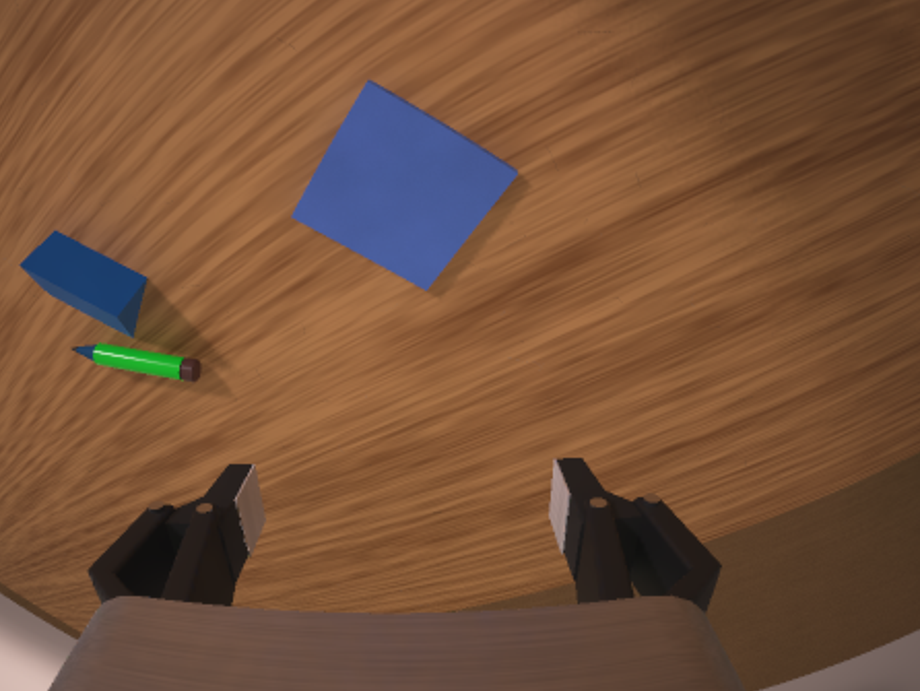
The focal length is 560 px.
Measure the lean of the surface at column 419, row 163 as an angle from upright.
90 deg
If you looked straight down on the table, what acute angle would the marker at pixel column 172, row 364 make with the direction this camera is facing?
83 deg
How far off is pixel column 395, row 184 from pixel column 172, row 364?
16.4 cm
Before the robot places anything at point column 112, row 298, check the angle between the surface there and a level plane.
89 deg
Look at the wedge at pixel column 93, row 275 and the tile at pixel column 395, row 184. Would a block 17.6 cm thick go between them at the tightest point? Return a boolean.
false
